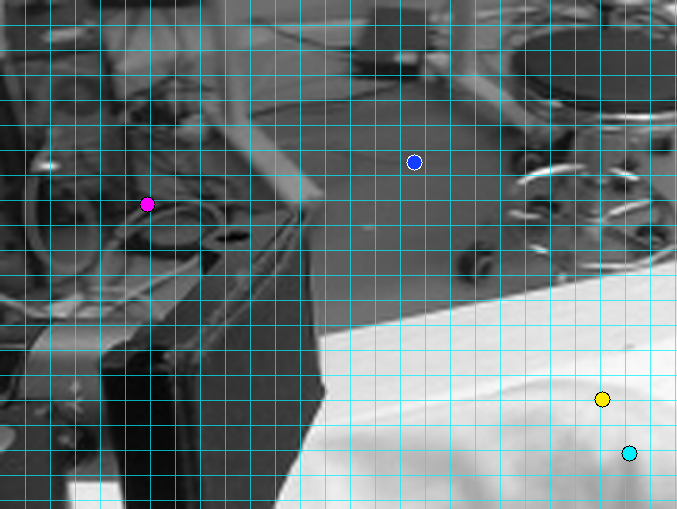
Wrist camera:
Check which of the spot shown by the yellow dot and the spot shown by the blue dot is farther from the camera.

the spot shown by the blue dot

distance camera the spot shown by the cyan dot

0.27 m

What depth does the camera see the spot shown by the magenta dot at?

1.71 m

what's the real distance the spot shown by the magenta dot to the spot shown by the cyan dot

1.52 m

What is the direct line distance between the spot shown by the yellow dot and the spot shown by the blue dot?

1.62 m

